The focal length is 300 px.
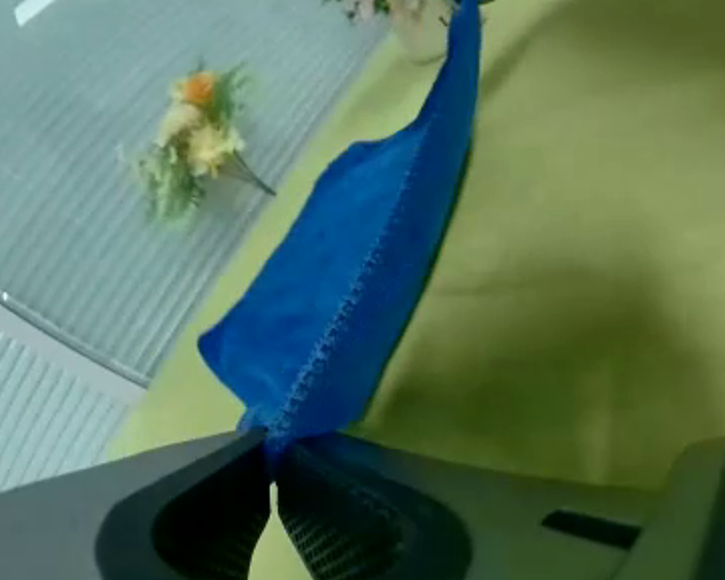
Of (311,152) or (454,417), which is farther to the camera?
(311,152)

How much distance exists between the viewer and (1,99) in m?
0.18

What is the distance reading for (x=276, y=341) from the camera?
9.11 inches

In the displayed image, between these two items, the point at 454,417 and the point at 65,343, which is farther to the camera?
the point at 65,343

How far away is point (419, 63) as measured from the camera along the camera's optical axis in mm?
384

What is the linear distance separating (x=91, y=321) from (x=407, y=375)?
42.4 cm

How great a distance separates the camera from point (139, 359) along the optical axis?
1.198 ft

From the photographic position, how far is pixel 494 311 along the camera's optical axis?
0.484 ft

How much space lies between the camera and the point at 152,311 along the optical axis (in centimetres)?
37.3

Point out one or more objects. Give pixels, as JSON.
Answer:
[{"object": "towel", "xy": [365, 264]}]

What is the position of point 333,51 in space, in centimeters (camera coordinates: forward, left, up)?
(55.2, 3.0, 50.6)

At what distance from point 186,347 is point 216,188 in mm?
253

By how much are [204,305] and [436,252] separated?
333 mm

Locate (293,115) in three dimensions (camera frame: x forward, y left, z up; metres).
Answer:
(0.502, 0.111, 0.322)

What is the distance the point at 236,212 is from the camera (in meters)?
0.45

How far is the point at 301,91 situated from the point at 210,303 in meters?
0.43

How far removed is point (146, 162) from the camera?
31.6cm

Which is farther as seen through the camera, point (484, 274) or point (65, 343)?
point (65, 343)
